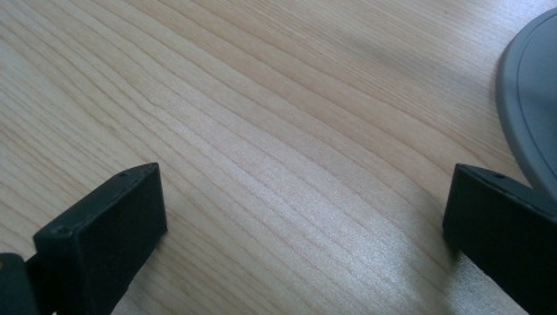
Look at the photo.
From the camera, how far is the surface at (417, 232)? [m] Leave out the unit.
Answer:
0.094
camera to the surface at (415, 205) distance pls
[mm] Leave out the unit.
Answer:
99
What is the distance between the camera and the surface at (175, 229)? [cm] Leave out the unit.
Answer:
9.5
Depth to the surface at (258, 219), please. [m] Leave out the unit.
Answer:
0.097
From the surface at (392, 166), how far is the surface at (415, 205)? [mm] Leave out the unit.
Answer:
16
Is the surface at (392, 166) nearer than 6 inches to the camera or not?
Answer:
yes
